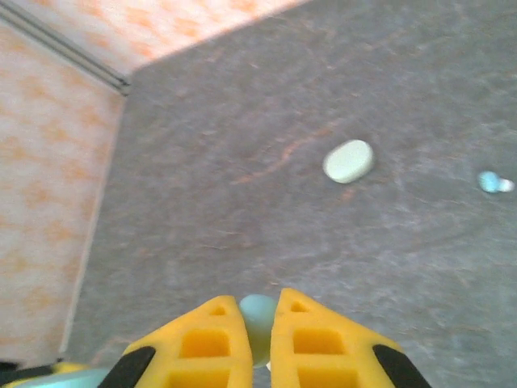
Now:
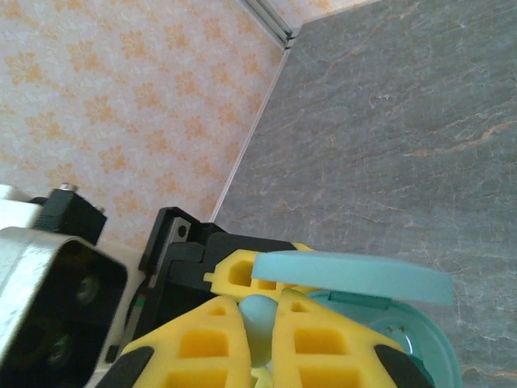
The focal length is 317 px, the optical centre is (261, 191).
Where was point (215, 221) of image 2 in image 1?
[82, 289]
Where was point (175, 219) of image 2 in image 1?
moved
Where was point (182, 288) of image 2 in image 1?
moved
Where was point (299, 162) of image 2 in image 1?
[150, 206]
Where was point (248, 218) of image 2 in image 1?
[113, 274]
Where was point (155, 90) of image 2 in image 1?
out of view
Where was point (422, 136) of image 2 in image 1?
[243, 164]
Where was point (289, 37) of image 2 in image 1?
[125, 84]
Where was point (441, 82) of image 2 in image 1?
[248, 115]
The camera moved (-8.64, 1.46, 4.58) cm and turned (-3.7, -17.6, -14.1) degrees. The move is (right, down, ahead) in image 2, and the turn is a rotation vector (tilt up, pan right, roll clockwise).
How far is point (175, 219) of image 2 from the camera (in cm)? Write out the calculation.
Match in image 1: it moved, so can't triangulate
Depth ≈ 16.3 cm
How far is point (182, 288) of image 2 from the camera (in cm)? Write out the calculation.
Match in image 1: it moved, so can't triangulate
Depth ≈ 14.1 cm
